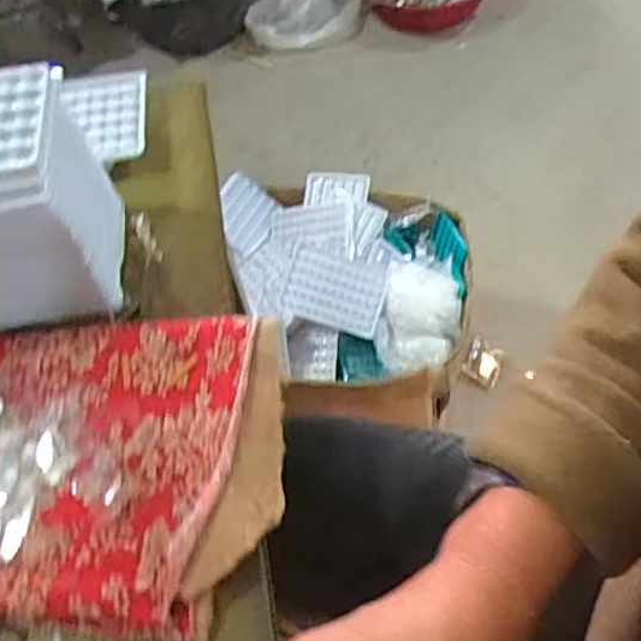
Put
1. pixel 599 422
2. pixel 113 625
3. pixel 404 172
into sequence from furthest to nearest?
pixel 404 172, pixel 113 625, pixel 599 422

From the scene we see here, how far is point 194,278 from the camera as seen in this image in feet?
1.547

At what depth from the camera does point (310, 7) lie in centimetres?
167.9

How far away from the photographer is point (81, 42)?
6.178 ft

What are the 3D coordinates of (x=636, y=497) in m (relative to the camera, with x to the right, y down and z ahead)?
(0.128, 0.071, 0.289)

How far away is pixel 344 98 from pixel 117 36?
693 mm

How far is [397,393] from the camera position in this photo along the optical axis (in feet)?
2.997

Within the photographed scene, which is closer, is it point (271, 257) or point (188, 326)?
point (188, 326)

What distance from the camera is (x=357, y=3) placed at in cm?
169.6

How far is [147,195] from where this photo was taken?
512 millimetres

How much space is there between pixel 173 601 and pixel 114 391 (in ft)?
0.402

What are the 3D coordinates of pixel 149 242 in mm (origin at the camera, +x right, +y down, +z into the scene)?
(-109, -50, 476)

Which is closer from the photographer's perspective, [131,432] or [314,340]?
[131,432]

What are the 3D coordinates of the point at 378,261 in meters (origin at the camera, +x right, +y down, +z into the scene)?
(0.077, -0.078, 0.959)

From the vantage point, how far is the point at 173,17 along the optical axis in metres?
1.626

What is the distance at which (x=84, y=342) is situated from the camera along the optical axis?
0.436m

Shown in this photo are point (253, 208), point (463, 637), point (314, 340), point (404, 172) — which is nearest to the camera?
point (463, 637)

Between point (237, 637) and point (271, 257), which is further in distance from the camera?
point (271, 257)

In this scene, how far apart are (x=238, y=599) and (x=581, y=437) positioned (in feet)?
0.606

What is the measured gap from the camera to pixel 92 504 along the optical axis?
38.4 centimetres

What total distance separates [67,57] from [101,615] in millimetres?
1814

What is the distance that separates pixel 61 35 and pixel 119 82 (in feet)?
4.863

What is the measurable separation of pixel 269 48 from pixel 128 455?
4.900 ft
